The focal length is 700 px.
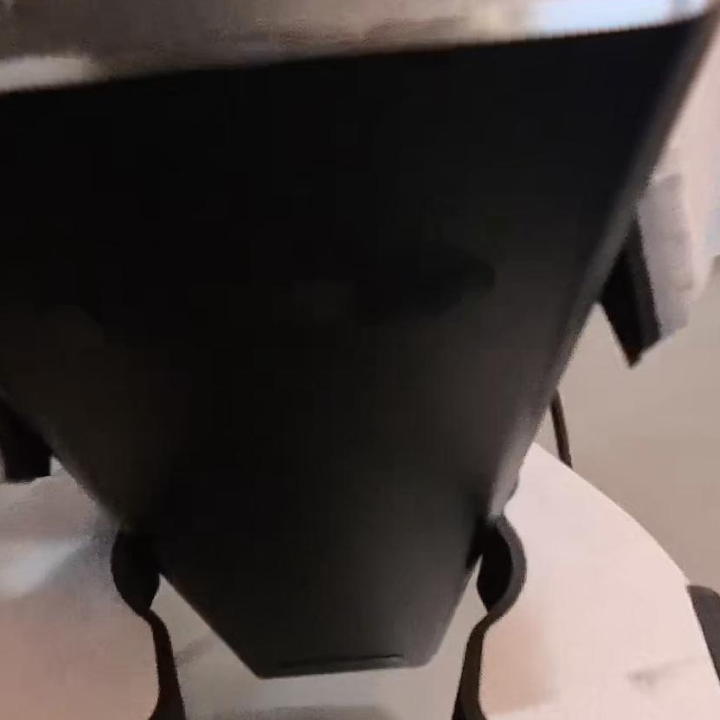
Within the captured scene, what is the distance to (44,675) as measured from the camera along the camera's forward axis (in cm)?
7.0

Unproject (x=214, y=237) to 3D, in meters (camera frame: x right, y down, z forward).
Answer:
(-0.010, -0.008, 0.048)

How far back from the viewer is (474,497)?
3.28 inches

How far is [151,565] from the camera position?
100 mm

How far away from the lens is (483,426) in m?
0.07

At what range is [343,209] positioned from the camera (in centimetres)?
4.7

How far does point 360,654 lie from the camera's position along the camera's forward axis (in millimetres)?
127

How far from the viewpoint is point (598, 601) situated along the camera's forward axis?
0.09 m

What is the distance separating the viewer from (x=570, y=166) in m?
0.05

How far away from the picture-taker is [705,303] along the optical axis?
1.459ft
